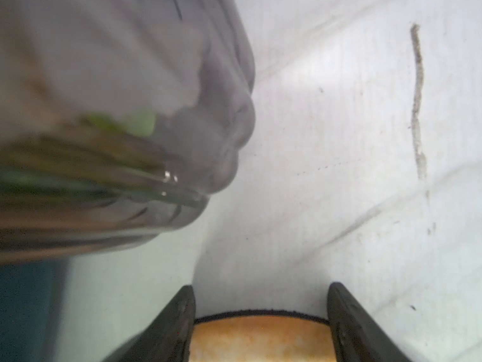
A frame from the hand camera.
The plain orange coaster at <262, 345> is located 2 centimetres from the end effector's fingertips.
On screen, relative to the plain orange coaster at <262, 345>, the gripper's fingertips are higher.
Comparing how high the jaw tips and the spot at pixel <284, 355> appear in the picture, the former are higher.
